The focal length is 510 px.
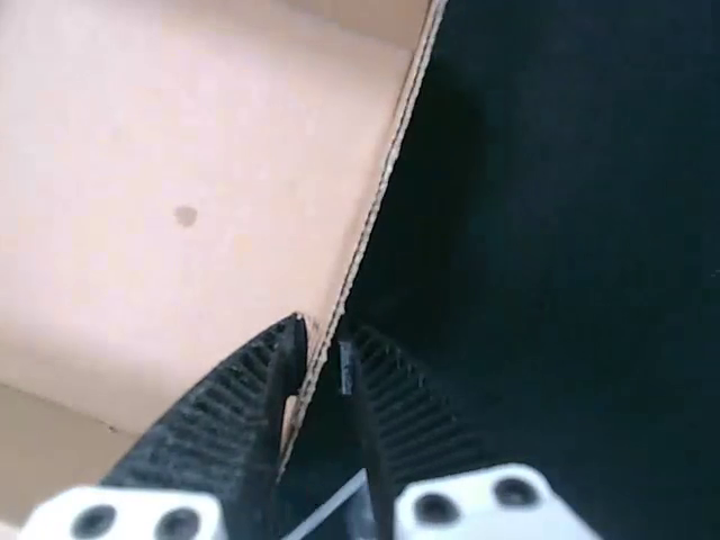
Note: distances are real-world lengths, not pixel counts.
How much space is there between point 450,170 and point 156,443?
12.3cm

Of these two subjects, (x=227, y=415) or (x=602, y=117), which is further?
(x=602, y=117)

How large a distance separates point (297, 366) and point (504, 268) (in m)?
0.082

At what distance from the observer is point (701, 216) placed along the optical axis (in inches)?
6.78

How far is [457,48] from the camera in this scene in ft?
0.566

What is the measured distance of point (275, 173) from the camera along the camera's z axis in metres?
0.170

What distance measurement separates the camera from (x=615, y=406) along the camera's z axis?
17.2 centimetres

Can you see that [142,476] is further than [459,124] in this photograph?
No

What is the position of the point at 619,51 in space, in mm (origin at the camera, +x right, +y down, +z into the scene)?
(90, -72, 173)

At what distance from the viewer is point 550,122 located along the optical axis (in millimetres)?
172

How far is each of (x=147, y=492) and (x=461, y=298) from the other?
0.118 meters

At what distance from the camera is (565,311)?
171mm

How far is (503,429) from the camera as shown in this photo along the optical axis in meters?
0.171

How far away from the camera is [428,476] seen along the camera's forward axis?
0.282ft

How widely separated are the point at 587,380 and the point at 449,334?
49 millimetres

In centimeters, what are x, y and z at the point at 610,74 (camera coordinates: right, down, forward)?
(8.7, -6.4, 17.3)

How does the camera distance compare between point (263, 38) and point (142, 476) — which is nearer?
point (142, 476)
